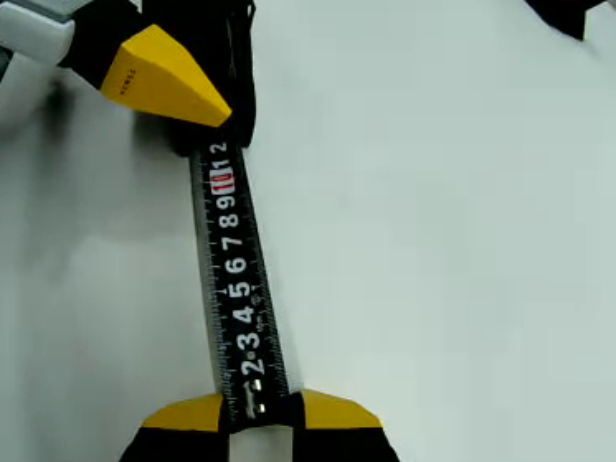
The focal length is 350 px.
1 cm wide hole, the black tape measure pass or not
No

